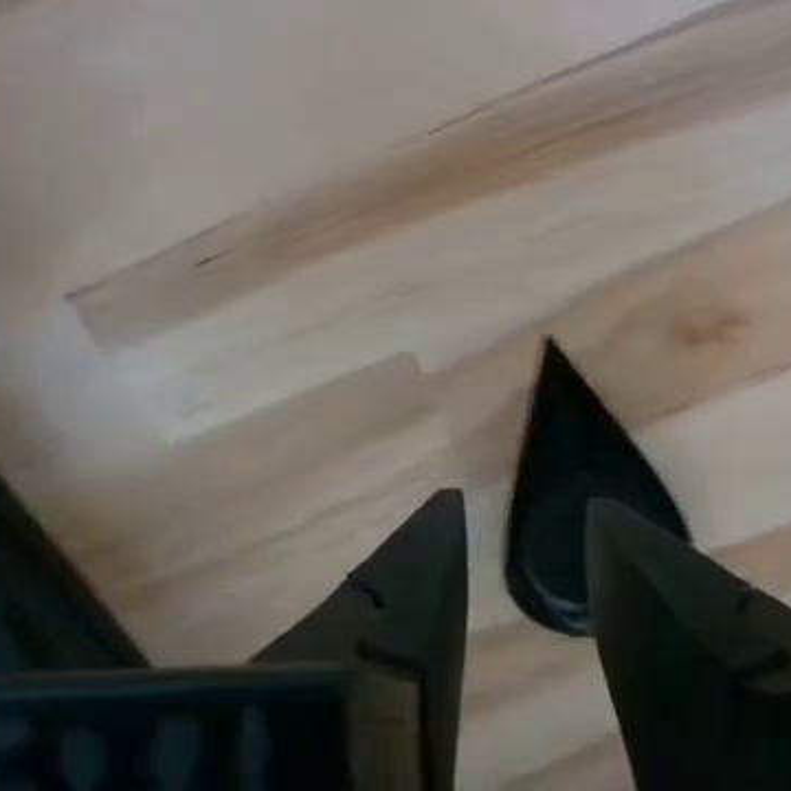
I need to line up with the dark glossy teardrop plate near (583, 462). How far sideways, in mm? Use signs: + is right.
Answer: 19
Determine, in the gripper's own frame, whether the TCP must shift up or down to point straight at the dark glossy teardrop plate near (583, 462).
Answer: down
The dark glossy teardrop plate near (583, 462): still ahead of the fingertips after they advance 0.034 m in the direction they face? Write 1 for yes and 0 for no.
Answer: 1
